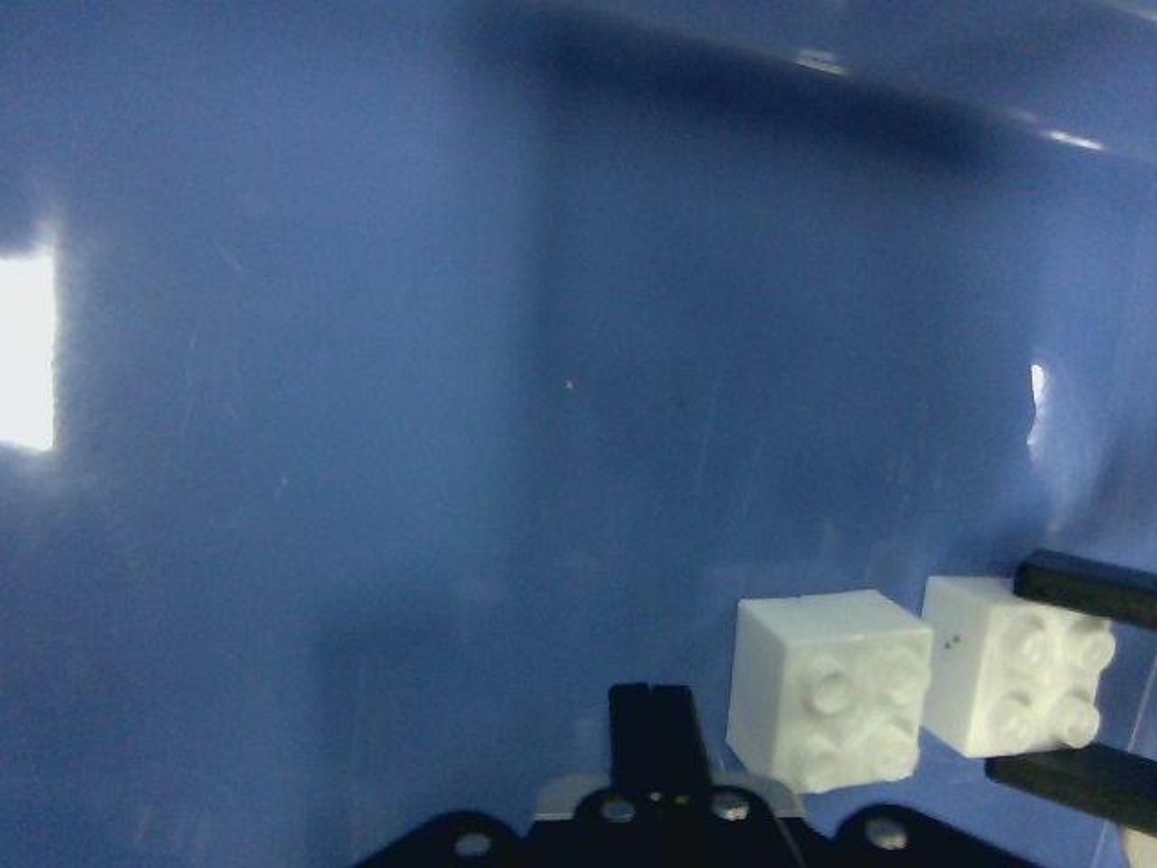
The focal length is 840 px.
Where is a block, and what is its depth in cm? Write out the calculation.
Location: (834, 668)
Edges: (820, 791), (838, 593)
Span in the image = sqrt((838 - 820)^2 + (791 - 593)^2) = 199 px
Physical span: about 3.8 cm
Depth = focal length * physical span / span in the image = 840 * 3.8 / 199 = 16.0 cm
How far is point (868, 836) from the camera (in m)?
0.105
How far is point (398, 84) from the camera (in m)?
0.129
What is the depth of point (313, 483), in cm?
13.8
